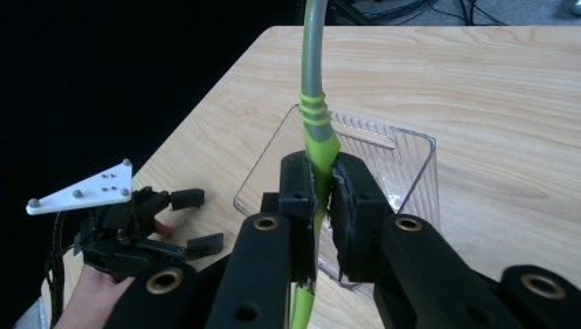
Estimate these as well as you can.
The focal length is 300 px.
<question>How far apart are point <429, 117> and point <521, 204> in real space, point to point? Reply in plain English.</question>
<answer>Point <521, 204> lies at a distance from point <429, 117> of about 4.6 in.</answer>
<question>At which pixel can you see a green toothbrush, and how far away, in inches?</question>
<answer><318, 129>, 3.6 in</answer>
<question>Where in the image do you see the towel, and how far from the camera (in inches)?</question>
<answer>I can't see the towel here.</answer>
